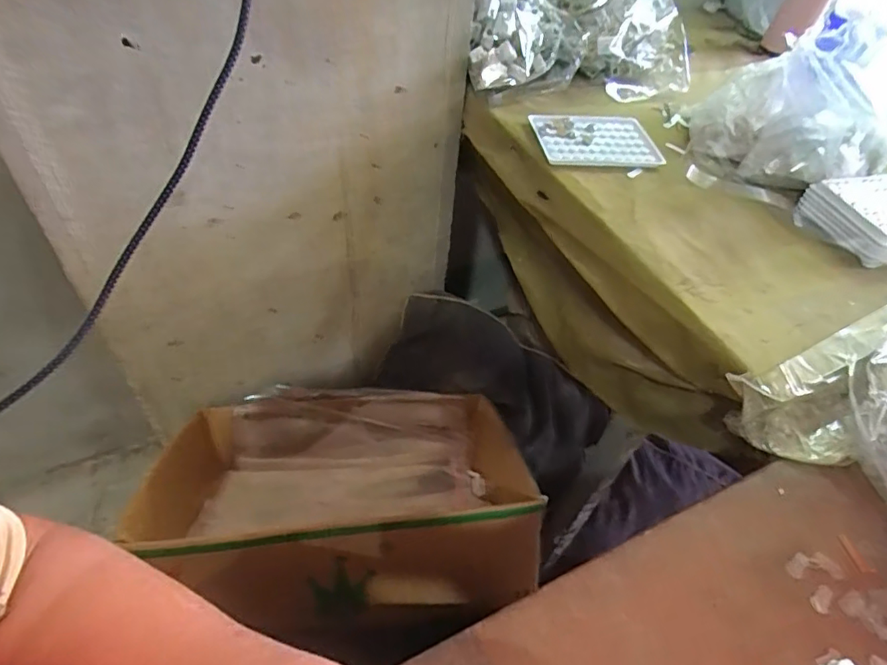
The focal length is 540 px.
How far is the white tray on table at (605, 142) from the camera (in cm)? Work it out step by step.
Endpoints: (528, 116), (665, 164)
Actual span ≈ 15.7 cm
Span in the image = √((665 − 528)² + (164 − 116)²) = 145 px
Distance from the camera = focal length × actual span / span in the image = 540 × 15.7 / 145 = 58.5 cm
